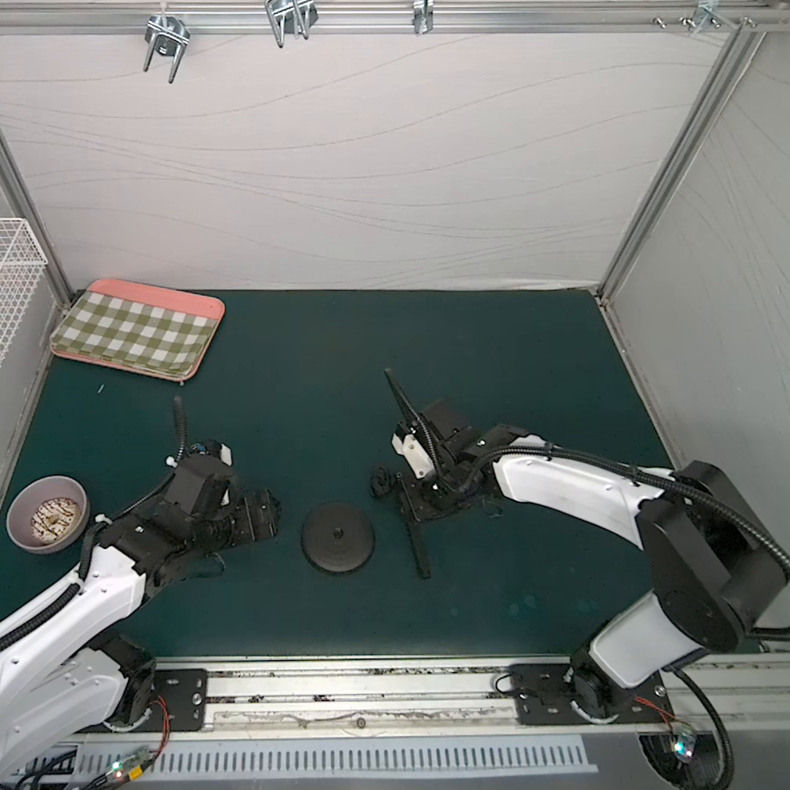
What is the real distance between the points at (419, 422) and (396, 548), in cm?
26.5
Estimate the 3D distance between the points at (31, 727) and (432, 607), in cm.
53.6
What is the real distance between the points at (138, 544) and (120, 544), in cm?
1.8
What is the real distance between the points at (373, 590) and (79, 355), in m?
0.703
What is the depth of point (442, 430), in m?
0.736
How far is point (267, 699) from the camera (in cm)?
76.7
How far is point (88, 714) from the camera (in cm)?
59.2
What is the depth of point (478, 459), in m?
0.637
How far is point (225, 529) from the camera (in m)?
0.730
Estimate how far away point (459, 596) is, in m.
0.847
